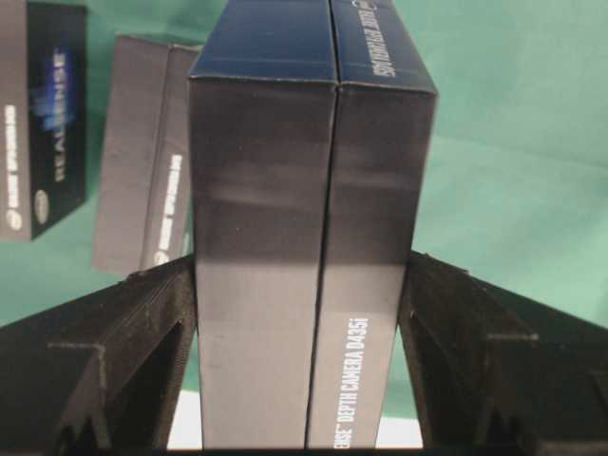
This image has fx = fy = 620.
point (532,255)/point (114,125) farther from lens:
Point (532,255)
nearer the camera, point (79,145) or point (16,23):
Point (16,23)
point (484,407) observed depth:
10.1 cm
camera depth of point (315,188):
13.4 cm
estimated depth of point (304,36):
14.5 cm
